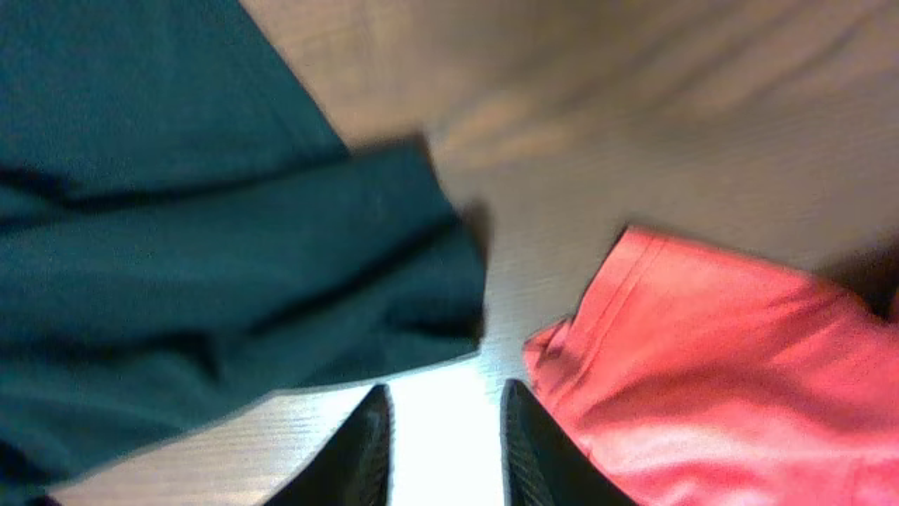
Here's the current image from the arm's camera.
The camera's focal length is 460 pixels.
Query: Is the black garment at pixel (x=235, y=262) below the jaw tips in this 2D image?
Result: no
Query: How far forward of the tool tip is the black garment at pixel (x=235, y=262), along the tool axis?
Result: roughly 6.2 in
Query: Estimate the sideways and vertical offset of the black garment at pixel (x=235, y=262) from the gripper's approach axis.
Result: left 4.7 in / down 1.6 in
